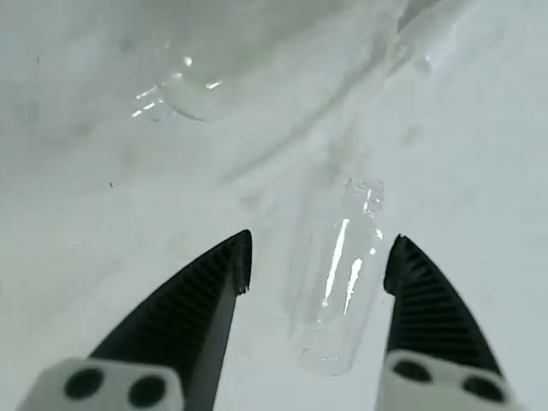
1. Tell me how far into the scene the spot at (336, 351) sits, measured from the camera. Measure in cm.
~25.6 centimetres
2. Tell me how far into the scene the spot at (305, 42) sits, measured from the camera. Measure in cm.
~18.2 centimetres
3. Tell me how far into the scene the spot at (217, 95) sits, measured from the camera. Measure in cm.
~18.6 centimetres
